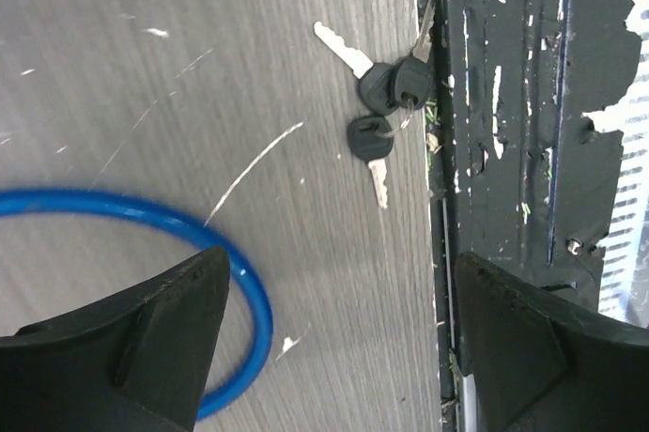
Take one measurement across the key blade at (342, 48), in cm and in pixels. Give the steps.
Actual size ≈ 3.1 cm
Edges: (316, 22), (366, 71)
Apparent size = √((366 - 316)² + (71 - 22)²) = 70 px
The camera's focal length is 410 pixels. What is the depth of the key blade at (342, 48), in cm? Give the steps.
Depth = focal length × actual size / apparent size = 410 × 3.1 / 70 = 18.2 cm
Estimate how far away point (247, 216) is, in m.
0.217
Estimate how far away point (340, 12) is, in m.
0.181
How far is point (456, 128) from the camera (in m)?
0.215
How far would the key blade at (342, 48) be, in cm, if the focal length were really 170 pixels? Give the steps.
Depth = focal length × actual size / apparent size = 170 × 3.1 / 70 = 7.5 cm
